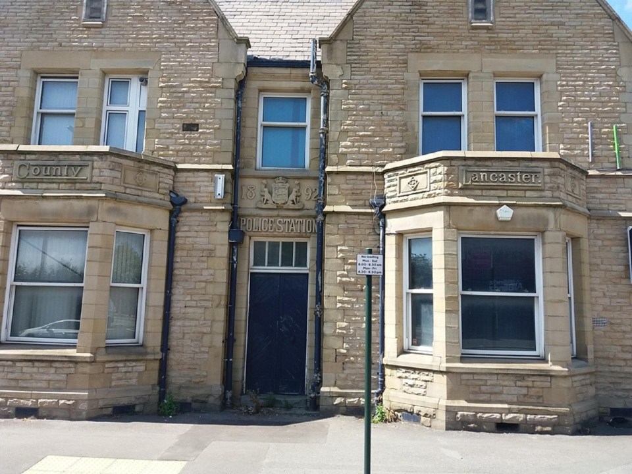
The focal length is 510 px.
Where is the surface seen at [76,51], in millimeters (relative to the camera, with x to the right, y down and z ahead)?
(-4605, -3556, 9750)

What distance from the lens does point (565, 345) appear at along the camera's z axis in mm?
7840

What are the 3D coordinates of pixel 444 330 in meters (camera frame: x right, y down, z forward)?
(1.98, 1.45, 7.84)

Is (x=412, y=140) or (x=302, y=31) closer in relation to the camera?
(x=412, y=140)

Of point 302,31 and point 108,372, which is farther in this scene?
point 302,31

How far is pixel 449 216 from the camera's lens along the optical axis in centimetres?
807

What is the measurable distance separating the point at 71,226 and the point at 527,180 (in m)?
7.57

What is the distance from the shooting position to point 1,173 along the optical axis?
28.1 feet

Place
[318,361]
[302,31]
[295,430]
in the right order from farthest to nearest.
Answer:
[302,31]
[318,361]
[295,430]

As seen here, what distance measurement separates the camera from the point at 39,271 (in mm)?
8586

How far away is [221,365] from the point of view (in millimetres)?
8891

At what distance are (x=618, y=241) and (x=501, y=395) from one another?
143 inches

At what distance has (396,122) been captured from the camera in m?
9.32

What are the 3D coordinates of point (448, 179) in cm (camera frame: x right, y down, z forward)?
(214, -93, 819)

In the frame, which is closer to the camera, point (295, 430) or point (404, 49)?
point (295, 430)

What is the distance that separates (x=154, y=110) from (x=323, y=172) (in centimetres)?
340

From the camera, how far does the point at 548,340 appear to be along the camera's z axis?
25.8ft

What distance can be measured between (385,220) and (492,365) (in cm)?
294

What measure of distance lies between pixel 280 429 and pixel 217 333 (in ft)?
7.02

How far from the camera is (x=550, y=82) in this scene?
366 inches

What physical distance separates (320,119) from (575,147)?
466 centimetres

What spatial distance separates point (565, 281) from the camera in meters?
8.03

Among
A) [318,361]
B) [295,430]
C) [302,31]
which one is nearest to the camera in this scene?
[295,430]
